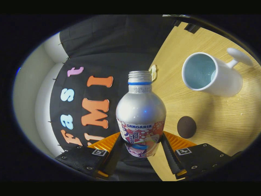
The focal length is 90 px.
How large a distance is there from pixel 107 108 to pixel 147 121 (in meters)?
0.662

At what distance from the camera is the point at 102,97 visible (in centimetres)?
71.9

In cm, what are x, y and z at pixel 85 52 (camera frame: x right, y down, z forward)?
(-48.7, -54.8, 72.0)

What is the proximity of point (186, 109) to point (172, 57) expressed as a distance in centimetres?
22.1

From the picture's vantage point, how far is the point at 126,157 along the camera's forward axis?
665 millimetres

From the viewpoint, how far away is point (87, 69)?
0.739 meters

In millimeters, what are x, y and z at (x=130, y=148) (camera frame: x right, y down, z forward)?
(-2, 87, 114)

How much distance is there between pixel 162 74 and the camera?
376 millimetres

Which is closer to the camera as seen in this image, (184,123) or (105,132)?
(184,123)

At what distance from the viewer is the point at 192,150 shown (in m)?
0.056

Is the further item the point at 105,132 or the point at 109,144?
the point at 105,132

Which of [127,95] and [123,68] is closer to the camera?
[127,95]

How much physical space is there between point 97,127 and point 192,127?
0.715 m

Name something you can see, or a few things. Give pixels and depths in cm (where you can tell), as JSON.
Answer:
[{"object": "white cup", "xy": [212, 75], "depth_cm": 9.9}, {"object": "small dark round coaster", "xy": [186, 127], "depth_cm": 19.1}, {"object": "silver bottle", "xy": [141, 114], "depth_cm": 8.8}, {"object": "wooden table", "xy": [223, 117]}, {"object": "pale wall", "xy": [28, 98]}]

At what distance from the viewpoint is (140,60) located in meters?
0.748

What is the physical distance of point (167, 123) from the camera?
31.6 cm

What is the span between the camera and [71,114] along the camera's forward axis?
69.4 cm

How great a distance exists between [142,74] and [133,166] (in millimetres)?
1011
